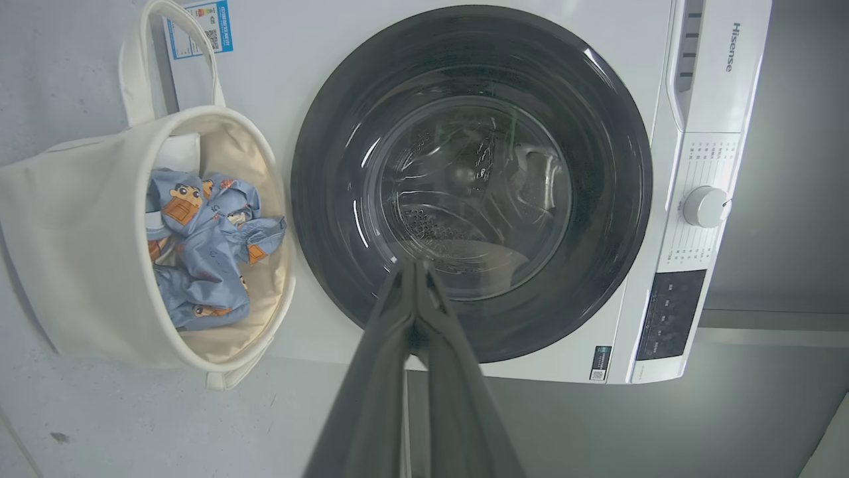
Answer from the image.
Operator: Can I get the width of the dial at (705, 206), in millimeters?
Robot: About 47 millimeters.
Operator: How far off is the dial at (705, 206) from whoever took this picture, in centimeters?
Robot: Its depth is about 39.5 centimeters.
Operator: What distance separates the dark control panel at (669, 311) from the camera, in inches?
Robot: About 18.2 inches.
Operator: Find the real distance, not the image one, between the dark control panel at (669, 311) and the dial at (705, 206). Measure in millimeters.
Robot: Estimated: 163 millimeters.
